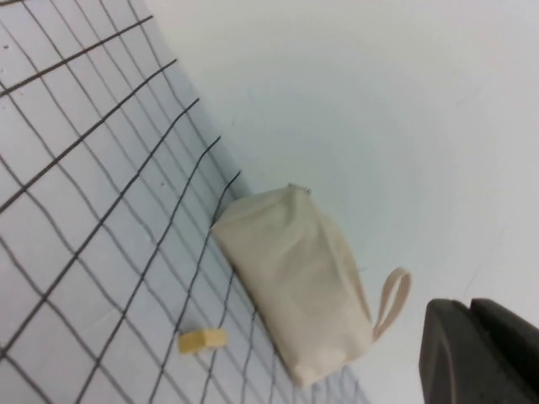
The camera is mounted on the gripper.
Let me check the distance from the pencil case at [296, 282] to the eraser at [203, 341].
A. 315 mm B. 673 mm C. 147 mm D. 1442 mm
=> C. 147 mm
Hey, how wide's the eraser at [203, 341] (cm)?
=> 1.6 cm
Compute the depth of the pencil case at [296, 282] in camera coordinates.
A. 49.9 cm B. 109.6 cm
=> A. 49.9 cm
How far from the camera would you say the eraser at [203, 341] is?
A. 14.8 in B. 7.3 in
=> A. 14.8 in
